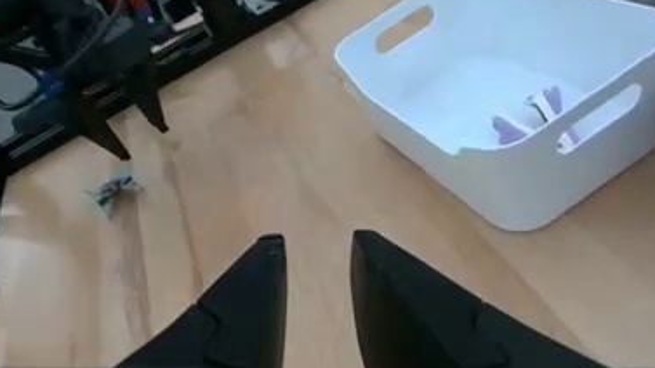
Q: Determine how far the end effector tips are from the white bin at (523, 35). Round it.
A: approx 0.39 m
